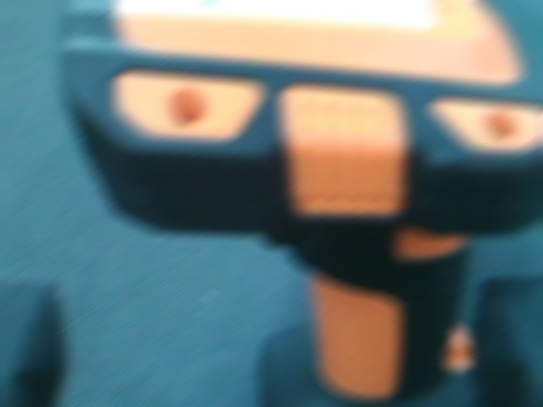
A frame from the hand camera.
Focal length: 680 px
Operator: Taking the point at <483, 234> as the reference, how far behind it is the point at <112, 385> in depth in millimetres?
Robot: 138 millimeters farther.
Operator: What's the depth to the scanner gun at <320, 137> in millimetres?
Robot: Maybe 127 millimeters.
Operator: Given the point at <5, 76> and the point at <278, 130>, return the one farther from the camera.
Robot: The point at <5, 76> is more distant.
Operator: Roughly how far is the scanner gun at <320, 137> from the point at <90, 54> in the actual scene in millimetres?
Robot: I get 45 millimeters.
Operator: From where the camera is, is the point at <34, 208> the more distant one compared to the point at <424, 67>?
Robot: Yes.
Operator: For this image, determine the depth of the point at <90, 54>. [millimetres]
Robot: 124 millimeters from the camera.
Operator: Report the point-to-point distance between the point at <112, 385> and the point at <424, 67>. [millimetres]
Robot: 201 millimeters or so.
